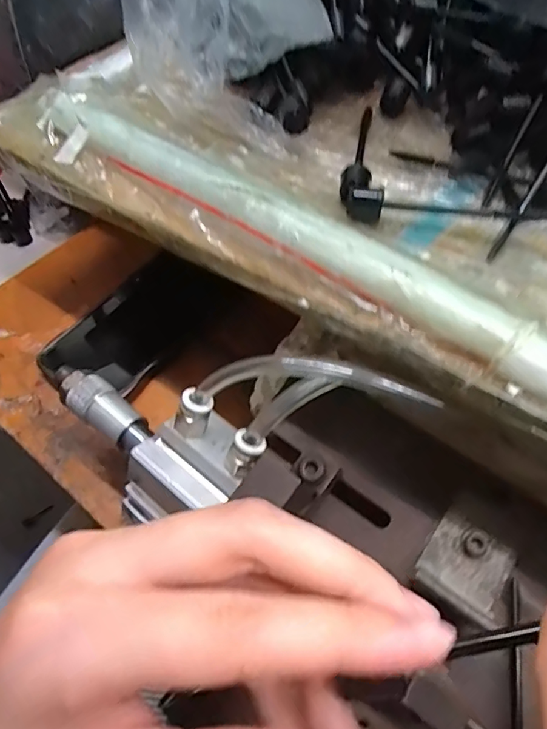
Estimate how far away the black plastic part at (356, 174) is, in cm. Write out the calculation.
Opposite edges: (363, 113), (378, 221)
Actual size ≈ 5.7 cm
Apparent size = √((378 - 363)² + (221 - 113)²) = 109 px
Focal length ≈ 490 px
Distance from the camera = focal length × actual size / apparent size = 490 × 5.7 / 109 = 25.6 cm
